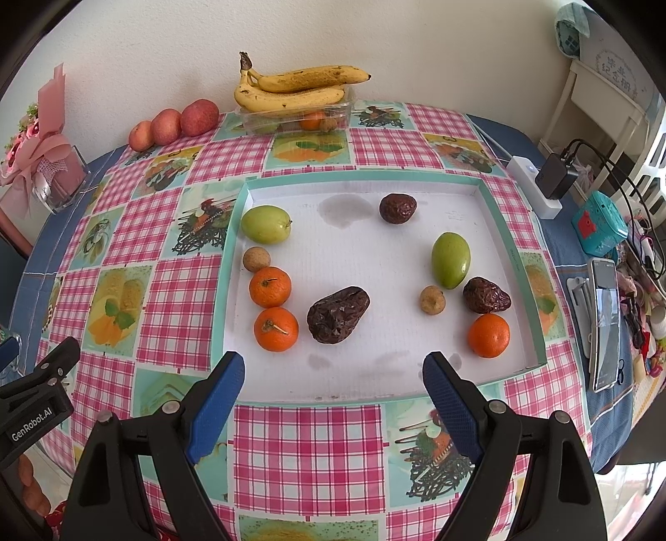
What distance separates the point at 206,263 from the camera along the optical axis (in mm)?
257

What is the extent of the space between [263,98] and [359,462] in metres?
0.458

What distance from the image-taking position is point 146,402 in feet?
0.614

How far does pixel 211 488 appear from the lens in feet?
0.503

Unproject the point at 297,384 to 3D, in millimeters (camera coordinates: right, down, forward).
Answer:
(-29, 82, 201)

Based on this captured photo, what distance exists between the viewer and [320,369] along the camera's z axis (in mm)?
206

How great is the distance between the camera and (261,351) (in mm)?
213

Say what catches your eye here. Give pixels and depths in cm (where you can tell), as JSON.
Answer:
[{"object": "clear plastic box", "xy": [294, 122]}, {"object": "shallow white tray", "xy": [402, 258], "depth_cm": 24.9}, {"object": "round green fruit", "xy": [265, 223], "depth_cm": 23.3}, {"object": "pointed green fruit", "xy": [451, 259], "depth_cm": 21.3}]

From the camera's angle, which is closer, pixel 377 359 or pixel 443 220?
pixel 377 359

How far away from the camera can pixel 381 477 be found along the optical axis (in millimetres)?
162

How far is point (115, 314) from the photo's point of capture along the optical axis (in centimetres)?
23.1

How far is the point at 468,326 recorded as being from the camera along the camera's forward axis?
0.217 metres

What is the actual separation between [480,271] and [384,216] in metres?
0.120

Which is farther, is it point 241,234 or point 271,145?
point 271,145

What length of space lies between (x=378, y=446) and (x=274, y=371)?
0.108 metres

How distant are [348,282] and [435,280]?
8.7 centimetres

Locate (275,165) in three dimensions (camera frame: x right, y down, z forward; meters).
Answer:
(-0.077, -0.164, 0.314)

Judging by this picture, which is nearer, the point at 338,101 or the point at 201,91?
the point at 338,101
